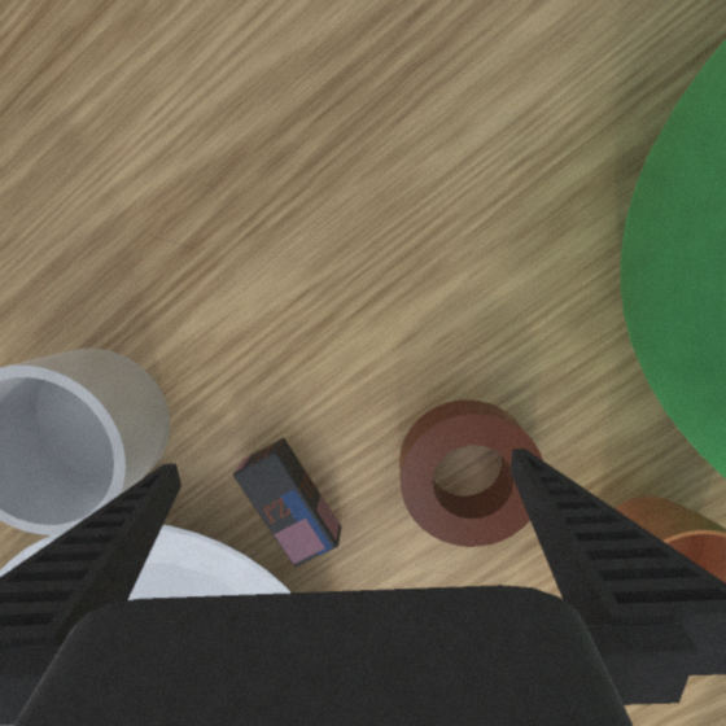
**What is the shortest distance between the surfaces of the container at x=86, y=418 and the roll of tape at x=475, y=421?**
~10.2 centimeters.

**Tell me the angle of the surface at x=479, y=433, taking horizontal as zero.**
~0°.

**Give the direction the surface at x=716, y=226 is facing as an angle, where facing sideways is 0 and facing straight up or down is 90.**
~0°.

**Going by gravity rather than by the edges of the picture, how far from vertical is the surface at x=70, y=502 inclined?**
~2°.

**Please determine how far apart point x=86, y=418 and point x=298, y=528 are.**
~10.6 centimeters.

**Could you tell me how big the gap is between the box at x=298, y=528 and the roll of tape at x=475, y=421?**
~3.5 centimeters.

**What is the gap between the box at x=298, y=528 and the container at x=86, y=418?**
~3.4 centimeters.

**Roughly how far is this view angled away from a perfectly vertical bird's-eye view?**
~13°.

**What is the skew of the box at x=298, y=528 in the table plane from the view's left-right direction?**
~60°.

